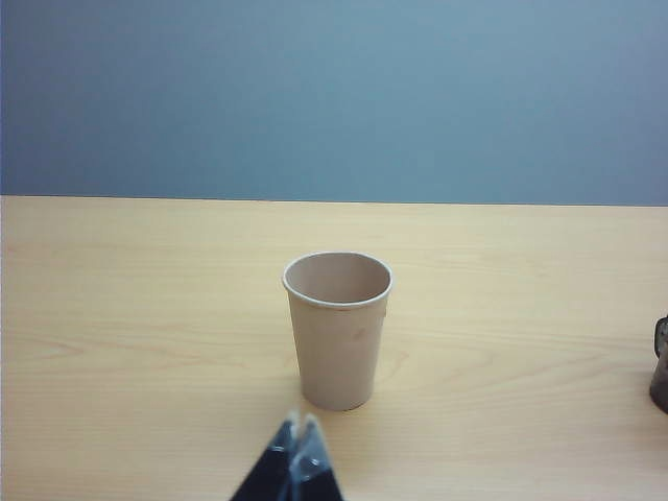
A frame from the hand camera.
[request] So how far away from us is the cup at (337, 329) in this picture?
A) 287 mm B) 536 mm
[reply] A
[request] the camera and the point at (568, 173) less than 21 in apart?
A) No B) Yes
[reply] A
